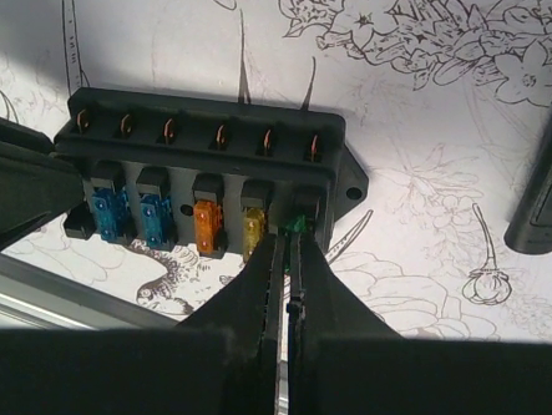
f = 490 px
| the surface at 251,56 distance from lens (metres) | 0.152 |
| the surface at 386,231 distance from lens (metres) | 0.188 |
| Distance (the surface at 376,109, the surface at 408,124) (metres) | 0.012 |
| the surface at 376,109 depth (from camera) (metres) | 0.155 |
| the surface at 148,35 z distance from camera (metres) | 0.153 |
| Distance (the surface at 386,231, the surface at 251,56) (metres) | 0.084 |
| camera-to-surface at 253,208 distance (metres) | 0.149 |
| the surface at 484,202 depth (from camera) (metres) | 0.171 |
